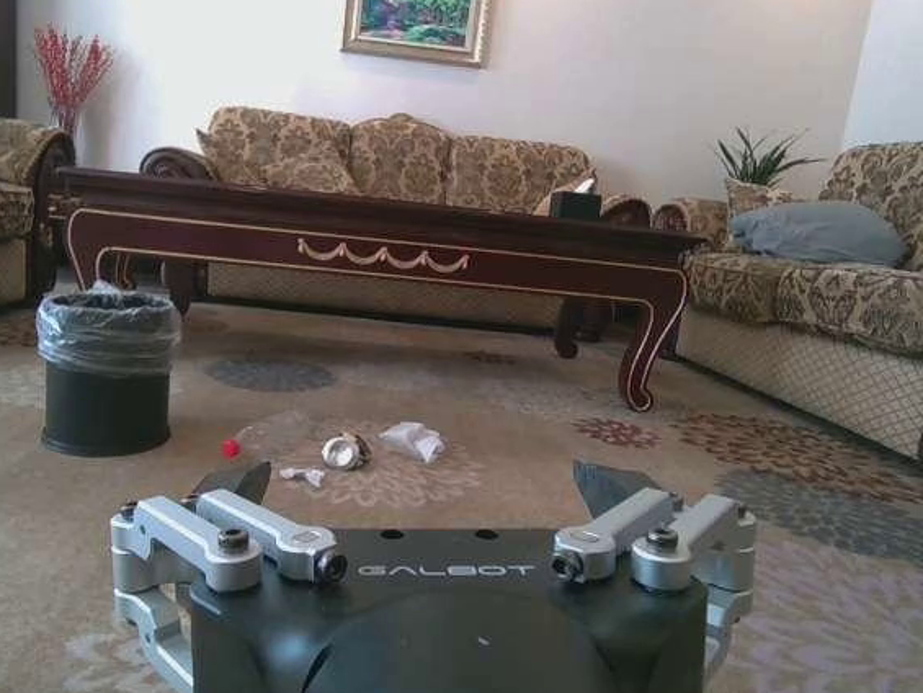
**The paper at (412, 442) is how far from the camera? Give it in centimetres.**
128 centimetres

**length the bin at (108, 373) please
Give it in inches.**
12 inches

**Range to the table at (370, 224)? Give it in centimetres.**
169 centimetres

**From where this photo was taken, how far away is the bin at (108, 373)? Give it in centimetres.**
110 centimetres

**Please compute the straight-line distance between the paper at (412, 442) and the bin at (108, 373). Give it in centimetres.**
58 centimetres

